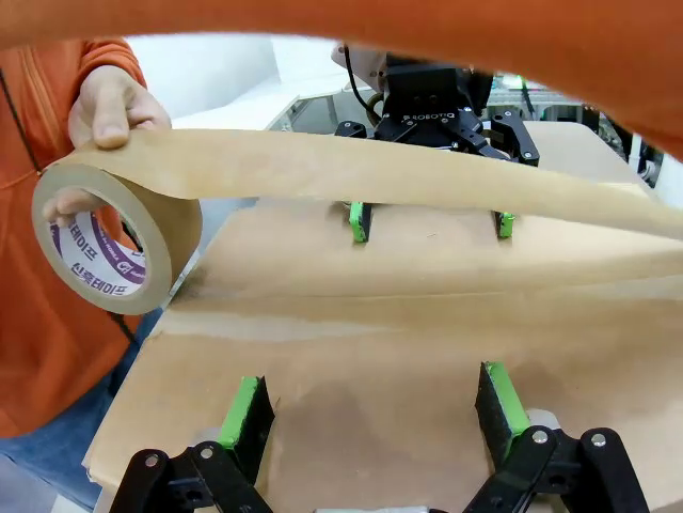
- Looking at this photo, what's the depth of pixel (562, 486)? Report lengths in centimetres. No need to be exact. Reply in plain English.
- Roughly 8 centimeters.
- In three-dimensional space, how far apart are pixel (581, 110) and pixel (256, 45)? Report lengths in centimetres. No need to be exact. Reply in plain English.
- That's roughly 208 centimeters.
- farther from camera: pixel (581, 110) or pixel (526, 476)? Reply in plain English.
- It would be pixel (581, 110).
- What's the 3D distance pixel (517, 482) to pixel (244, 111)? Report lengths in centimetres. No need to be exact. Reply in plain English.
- That's roughly 118 centimeters.
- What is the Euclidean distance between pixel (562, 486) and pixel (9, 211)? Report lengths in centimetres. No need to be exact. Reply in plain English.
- About 38 centimeters, straight-line.
